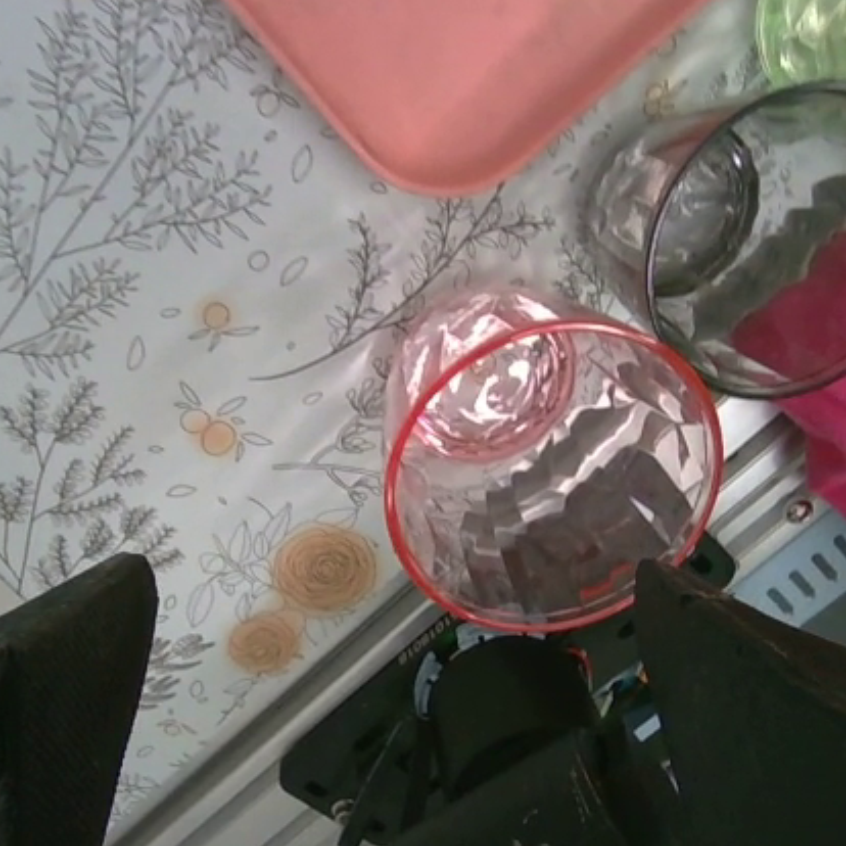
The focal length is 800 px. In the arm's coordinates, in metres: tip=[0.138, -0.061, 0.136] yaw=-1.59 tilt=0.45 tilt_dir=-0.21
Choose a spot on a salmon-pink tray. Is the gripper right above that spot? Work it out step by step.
Salmon-pink tray: at (444, 78)
Where the gripper would land: (359, 365)
Gap right in the image ≈ 0.026 m
Gap up in the image ≈ 0.087 m
Image right, in the arm's axes = (cos(yaw), sin(yaw)) = (cos(-1.59), sin(-1.59)) = (-0.019, -1.000)
Image up, in the arm's axes = (-sin(yaw), cos(yaw)) = (1.000, -0.019)
Move = gap right × image right + gap up × image up = 0.026 × (-0.019, -1.000) + 0.087 × (1.000, -0.019) = (0.087, -0.028) m
Goal = tip + move = (0.138, -0.061) + (0.087, -0.028) = (0.225, -0.089) m
Length of the move = √(0.087² + (-0.028)²) = 0.091 m
Lined up (within 0.02 m)? 0.091 ≥ 0.02, so no
